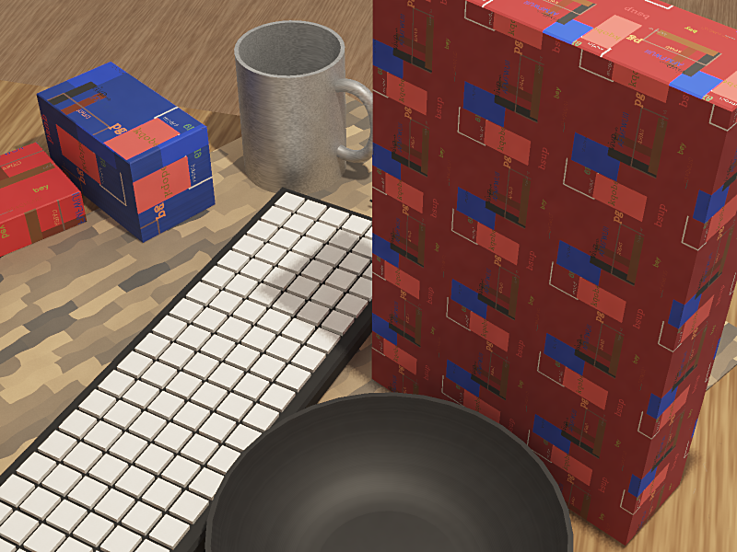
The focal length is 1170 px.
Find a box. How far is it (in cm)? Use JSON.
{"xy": [128, 149], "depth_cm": 82.7}
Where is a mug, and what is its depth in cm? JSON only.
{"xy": [296, 107], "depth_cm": 85.3}
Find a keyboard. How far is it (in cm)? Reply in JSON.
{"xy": [198, 388], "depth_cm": 73.6}
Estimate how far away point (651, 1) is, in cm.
53.4
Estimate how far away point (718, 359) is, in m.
0.78
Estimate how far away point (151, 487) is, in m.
0.68
